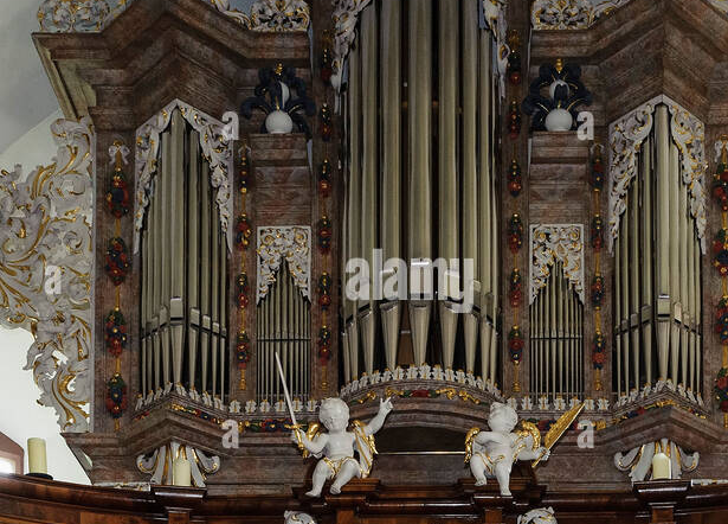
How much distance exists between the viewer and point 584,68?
19698 mm

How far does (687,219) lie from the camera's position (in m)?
18.8

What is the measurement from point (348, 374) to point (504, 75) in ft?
9.63

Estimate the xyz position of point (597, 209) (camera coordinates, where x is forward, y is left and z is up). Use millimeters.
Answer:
(19163, -1782, 403)

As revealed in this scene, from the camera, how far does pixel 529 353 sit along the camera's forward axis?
1853cm

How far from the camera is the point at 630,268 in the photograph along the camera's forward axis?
737 inches

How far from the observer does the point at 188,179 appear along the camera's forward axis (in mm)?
19227

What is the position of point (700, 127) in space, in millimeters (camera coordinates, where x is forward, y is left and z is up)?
(19183, -2571, 1028)

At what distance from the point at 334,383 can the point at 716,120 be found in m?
3.66

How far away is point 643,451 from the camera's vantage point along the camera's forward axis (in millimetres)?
17981

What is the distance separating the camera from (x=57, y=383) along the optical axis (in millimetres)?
18729

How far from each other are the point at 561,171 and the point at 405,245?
1634 millimetres

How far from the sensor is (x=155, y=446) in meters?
18.2

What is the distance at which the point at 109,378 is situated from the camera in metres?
18.7

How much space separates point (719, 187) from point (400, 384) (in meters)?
3.11

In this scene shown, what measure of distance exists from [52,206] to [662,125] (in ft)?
15.5

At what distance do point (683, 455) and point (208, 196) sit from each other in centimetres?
416

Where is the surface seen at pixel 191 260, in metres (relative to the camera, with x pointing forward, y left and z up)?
(18.85, 1.30, 0.01)
